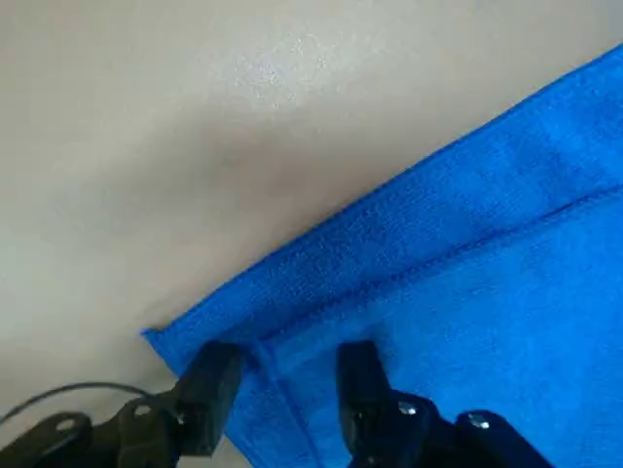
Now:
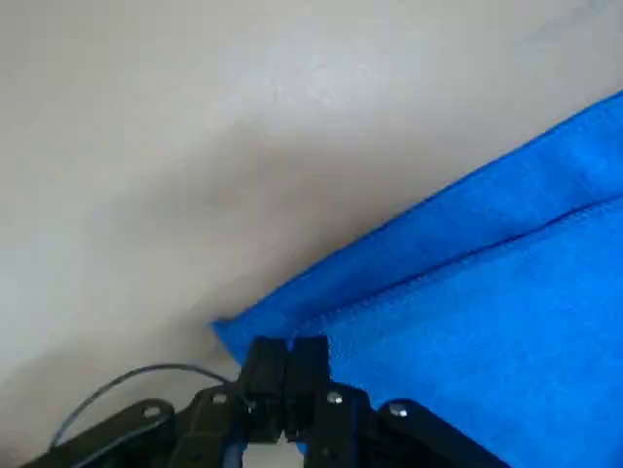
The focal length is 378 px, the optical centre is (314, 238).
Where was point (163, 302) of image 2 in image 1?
[83, 311]
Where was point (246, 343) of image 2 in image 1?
[183, 353]
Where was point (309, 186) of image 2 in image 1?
[245, 174]
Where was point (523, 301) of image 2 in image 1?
[492, 299]
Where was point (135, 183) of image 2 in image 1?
[39, 174]
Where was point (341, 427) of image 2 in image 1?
on the gripper
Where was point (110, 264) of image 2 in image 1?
[16, 269]
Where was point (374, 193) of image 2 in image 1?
[321, 180]
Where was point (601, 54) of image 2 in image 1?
[575, 15]
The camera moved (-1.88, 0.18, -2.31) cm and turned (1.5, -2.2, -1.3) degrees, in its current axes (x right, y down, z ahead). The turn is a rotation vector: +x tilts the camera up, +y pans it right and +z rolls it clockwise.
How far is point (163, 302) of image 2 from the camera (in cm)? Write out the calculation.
Same point in image 1: (83, 311)
Lens distortion: small
Corrected for the turn = (83, 311) rotated by (-1.5, 2.2, 1.3) degrees = (100, 315)
Disparity in x = 100 - 163 = -63 px
Pixels from centre = 100 - 314 = -214 px
Depth = (focal length * move right - pixels from centre * move ahead) / disparity = (378 * (-1.88) - (-214) * (-2.31)) / (-63) = (-710.64 - 494.34) / (-63) = -1204.98 / (-63) = 19.1 cm
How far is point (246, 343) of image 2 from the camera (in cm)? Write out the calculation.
Same point in image 1: (183, 353)
Lens distortion: small
Corrected for the turn = (183, 353) rotated by (-1.5, 2.2, 1.3) degrees = (195, 360)
Disparity in x = 195 - 246 = -51 px
Pixels from centre = 195 - 314 = -119 px
Depth = (focal length * move right - pixels from centre * move ahead) / disparity = (378 * (-1.88) - (-119) * (-2.31)) / (-51) = (-710.64 - 274.89) / (-51) = -985.53 / (-51) = 19.3 cm
